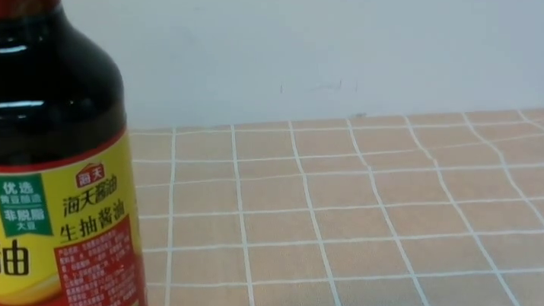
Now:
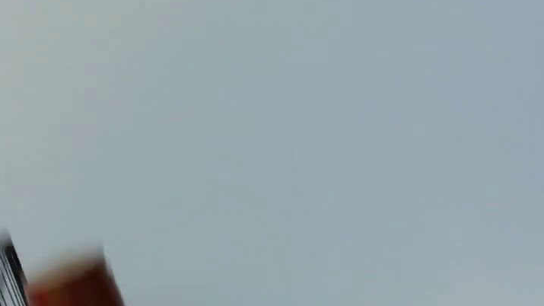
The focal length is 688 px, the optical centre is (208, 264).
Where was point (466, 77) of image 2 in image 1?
out of view
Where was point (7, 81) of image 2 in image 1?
out of view
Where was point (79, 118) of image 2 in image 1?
out of view
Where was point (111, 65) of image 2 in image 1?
out of view
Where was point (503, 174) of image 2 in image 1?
out of view
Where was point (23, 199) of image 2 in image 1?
out of view
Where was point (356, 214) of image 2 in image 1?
out of view
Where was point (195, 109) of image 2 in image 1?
out of view
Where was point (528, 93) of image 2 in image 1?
out of view
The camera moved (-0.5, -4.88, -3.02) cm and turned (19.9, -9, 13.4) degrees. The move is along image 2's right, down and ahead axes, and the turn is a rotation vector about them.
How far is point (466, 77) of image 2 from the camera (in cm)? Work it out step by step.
Same point in image 1: out of view, so can't triangulate
Estimated depth ≈ 50.7 cm
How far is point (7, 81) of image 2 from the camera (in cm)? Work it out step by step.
Same point in image 1: out of view, so can't triangulate
Estimated depth ≈ 50.4 cm
